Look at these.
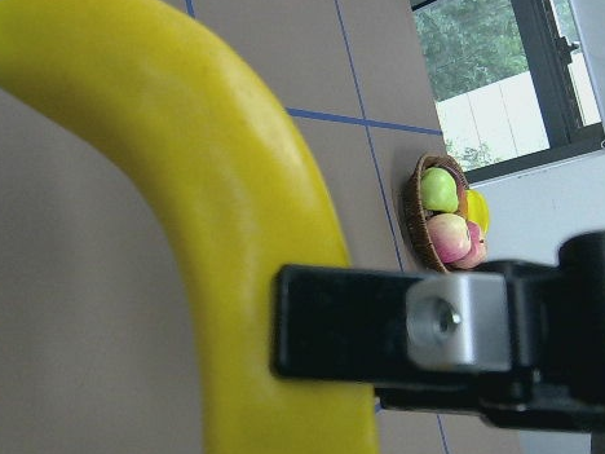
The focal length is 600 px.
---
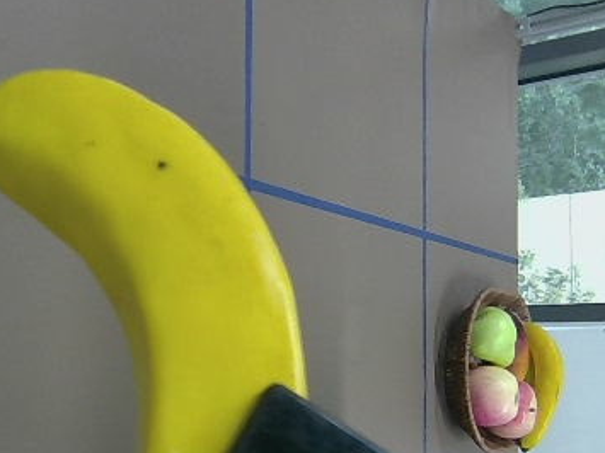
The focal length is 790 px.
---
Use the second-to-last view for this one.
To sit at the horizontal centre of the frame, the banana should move right.
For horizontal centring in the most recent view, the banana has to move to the left.
